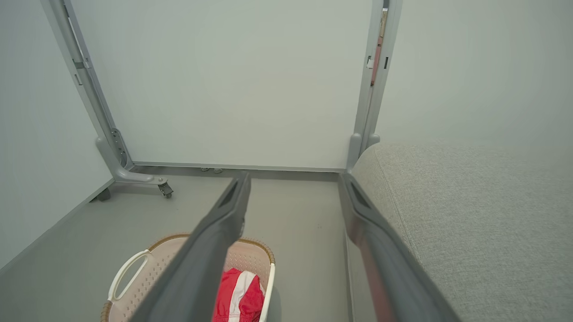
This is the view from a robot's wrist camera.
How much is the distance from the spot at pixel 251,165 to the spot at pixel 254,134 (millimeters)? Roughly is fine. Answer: 142
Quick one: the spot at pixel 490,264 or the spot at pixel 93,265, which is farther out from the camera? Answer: spot at pixel 93,265
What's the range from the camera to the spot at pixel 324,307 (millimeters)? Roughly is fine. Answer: 516
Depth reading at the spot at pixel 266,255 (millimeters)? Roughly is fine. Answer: 479
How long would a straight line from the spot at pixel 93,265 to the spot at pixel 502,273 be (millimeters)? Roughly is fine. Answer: 904
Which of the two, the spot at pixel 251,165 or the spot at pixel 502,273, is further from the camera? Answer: spot at pixel 251,165
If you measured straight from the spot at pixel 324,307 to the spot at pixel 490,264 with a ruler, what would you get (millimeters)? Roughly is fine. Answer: 394
